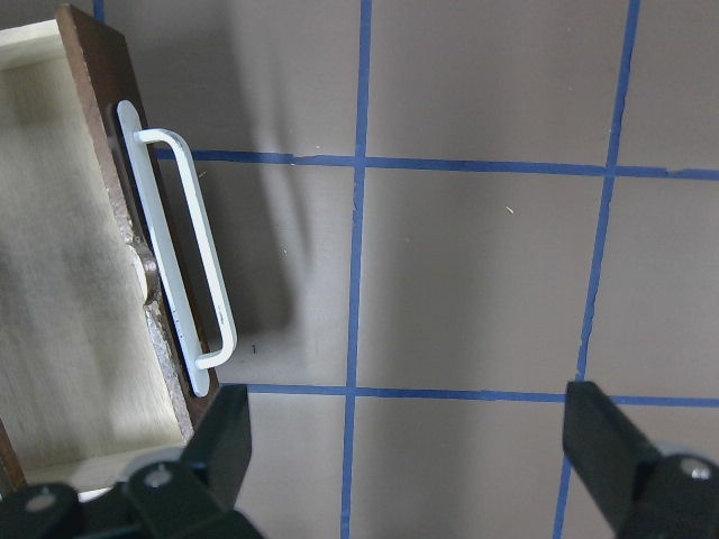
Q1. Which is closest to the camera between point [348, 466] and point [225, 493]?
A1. Point [225, 493]

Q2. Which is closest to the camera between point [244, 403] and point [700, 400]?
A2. Point [244, 403]

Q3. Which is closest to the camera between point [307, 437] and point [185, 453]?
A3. Point [185, 453]

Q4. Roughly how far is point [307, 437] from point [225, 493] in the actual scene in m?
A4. About 0.466m

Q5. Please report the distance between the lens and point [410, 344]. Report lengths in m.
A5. About 0.538m

